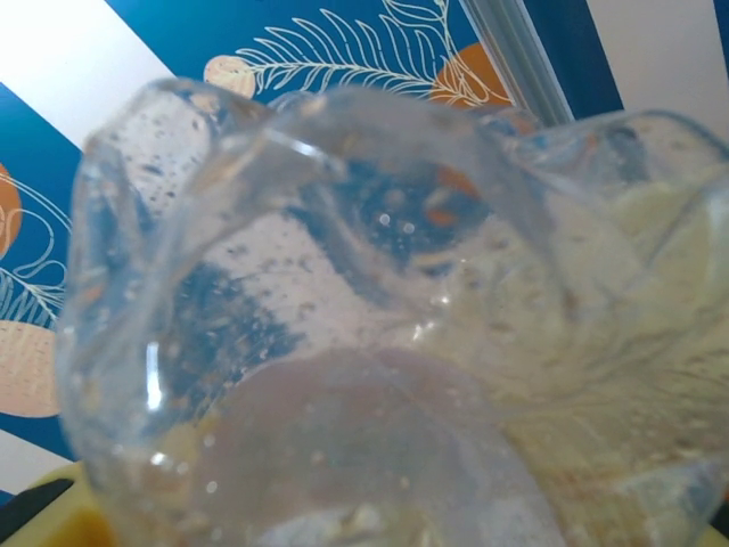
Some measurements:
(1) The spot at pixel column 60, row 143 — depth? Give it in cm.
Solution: 43.5 cm
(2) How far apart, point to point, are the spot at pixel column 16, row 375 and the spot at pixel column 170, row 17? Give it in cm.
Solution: 49.1 cm
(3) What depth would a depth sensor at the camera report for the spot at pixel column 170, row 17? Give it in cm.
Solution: 39.4 cm
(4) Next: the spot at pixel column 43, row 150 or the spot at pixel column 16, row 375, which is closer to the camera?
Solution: the spot at pixel column 43, row 150
